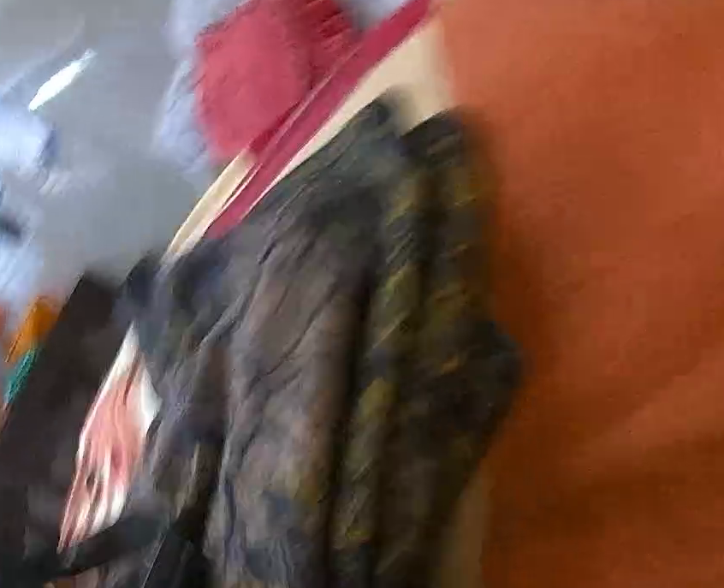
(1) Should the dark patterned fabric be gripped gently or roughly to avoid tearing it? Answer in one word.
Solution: Gently
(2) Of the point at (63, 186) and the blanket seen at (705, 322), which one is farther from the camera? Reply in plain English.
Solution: The point at (63, 186), by depth.
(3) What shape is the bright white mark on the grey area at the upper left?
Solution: A short, thin streak
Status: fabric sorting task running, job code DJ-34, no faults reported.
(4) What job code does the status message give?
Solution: The job code is DJ-34.
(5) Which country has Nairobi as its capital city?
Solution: Kenya
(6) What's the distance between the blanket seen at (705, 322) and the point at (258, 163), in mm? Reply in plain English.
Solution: 412 mm
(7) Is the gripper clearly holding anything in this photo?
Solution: No, no gripper can be clearly seen holding anything.
